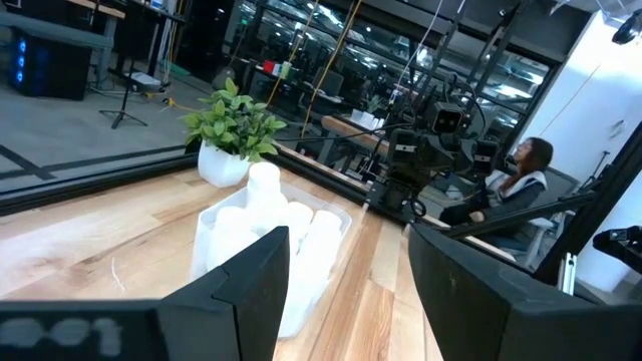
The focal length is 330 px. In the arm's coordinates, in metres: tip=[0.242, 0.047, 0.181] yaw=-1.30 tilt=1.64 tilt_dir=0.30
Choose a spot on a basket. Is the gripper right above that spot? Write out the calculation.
Basket: pixel (337, 223)
Going straight down, the gripper lands: below the picture
Gap right in the picture ≈ 0.055 m
Gap up in the picture ≈ 0.302 m
Picture right, in the arm's axes = (cos(yaw), sin(yaw)) = (cos(-1.30), sin(-1.30)) = (0.267, -0.964)
Picture up, in the arm's axes = (-sin(yaw), cos(yaw)) = (0.964, 0.267)
Move = gap right · picture right + gap up · picture up = 0.055 · (0.267, -0.964) + 0.302 · (0.964, 0.267) = (0.306, 0.028) m
Target = tip + move = (0.242, 0.047) + (0.306, 0.028) = (0.548, 0.075) m
Length of the move = √(0.306² + 0.028²) = 0.307 m
Lined up (within 0.02 m)? 0.307 ≥ 0.02, so no
